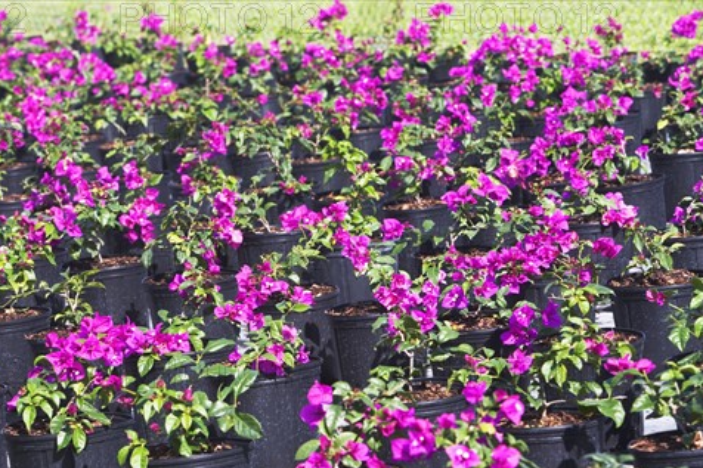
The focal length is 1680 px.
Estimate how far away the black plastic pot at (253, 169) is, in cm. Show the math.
Endpoints: (232, 169), (274, 169)
True size ≈ 25.6 cm
Apparent size = 274 - 232 = 42 px
Distance = focal length × true size / apparent size = 1680 × 25.6 / 42 = 1024.0 cm
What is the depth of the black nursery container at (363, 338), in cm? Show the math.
Endpoints: (351, 304), (363, 386)
True size ≈ 33.4 cm
Apparent size = √((363 - 351)² + (386 - 304)²) = 83 px
Distance = focal length × true size / apparent size = 1680 × 33.4 / 83 = 676.0 cm
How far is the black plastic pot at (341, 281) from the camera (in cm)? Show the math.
Endpoints: (324, 256), (369, 300)
True size ≈ 29.2 cm
Apparent size = √((369 - 324)² + (300 - 256)²) = 63 px
Distance = focal length × true size / apparent size = 1680 × 29.2 / 63 = 778.7 cm
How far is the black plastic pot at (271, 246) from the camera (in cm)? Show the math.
Endpoints: (238, 248), (295, 244)
True size ≈ 28.3 cm
Apparent size = √((295 - 238)² + (248 - 244)²) = 57 px
Distance = focal length × true size / apparent size = 1680 × 28.3 / 57 = 834.1 cm
